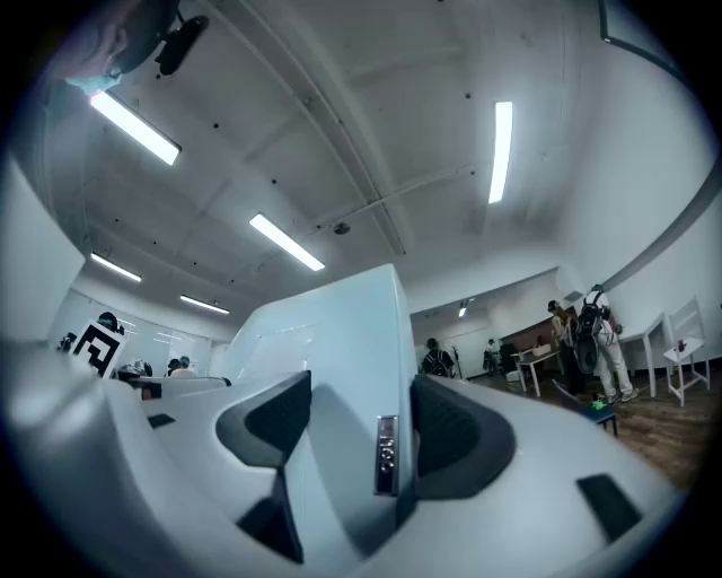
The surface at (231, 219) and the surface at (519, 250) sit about 5.32 m from each other.
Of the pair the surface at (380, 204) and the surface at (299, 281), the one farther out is the surface at (299, 281).
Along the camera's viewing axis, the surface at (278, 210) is 2.48 m out.
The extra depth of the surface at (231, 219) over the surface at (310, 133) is 0.88 m.
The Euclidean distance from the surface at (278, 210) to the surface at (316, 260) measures 1.13 m.
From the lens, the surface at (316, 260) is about 2.42 m away.
